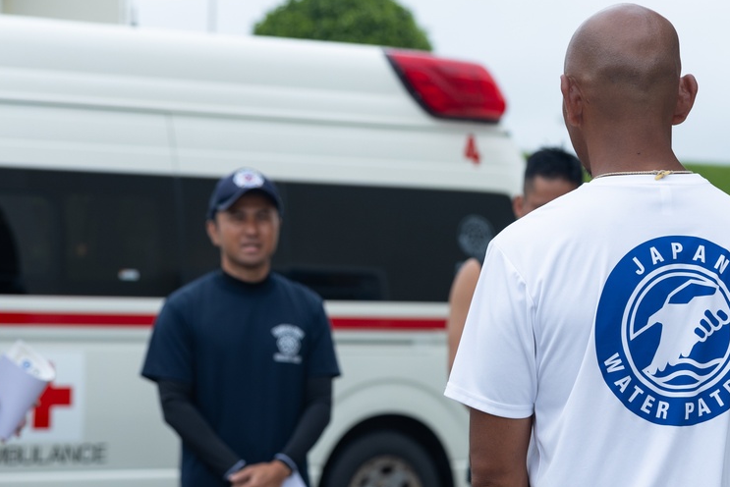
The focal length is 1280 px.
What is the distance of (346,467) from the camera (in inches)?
296

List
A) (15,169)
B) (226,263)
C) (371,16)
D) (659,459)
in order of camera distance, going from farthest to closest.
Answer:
1. (371,16)
2. (15,169)
3. (226,263)
4. (659,459)

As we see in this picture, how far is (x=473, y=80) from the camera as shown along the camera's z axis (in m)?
8.11

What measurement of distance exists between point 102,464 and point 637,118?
17.8 ft

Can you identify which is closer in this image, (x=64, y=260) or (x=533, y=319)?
(x=533, y=319)

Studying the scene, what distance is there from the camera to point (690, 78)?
213 centimetres

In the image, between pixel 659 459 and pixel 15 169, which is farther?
pixel 15 169

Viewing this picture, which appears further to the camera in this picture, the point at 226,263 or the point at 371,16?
the point at 371,16

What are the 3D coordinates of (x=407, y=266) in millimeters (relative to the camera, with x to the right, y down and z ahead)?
(255, 140, 7754)

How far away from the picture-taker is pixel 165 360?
3.75 metres

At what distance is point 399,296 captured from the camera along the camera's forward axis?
766 cm

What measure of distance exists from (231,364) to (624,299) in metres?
2.03

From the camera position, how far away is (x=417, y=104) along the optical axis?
26.1 ft

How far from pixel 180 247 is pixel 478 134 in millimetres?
2105

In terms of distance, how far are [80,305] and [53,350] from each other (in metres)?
0.28

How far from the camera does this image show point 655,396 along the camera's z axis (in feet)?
6.33

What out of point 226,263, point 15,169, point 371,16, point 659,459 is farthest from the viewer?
point 371,16

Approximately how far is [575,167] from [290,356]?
1192 mm

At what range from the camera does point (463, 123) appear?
8068 mm

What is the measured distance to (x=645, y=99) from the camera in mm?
2036

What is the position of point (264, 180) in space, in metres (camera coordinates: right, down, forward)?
(-0.32, -0.20, 4.09)

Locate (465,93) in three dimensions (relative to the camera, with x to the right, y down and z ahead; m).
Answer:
(0.63, -0.94, 8.03)

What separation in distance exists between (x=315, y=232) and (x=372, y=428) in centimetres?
123
